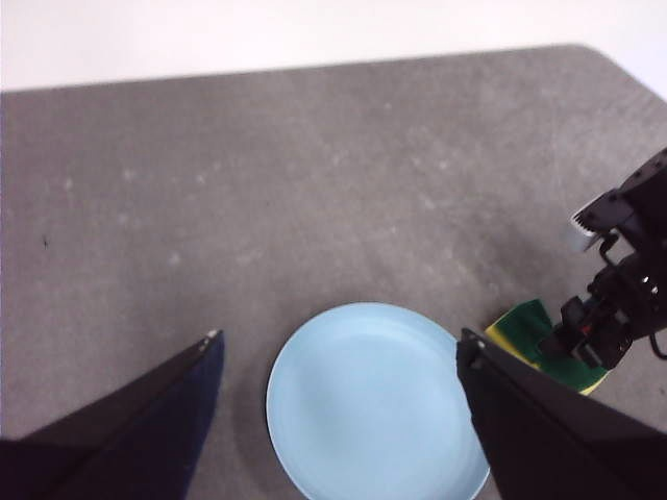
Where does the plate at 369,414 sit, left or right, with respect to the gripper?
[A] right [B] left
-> A
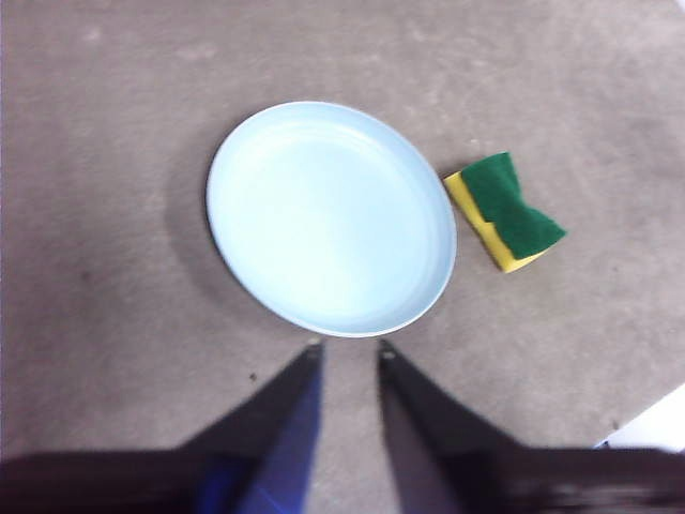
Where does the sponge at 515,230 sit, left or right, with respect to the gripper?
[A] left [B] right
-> B
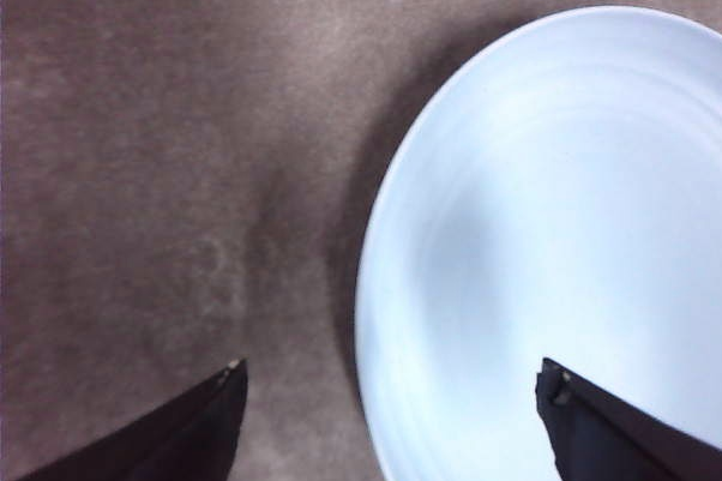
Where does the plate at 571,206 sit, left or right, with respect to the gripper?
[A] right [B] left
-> A
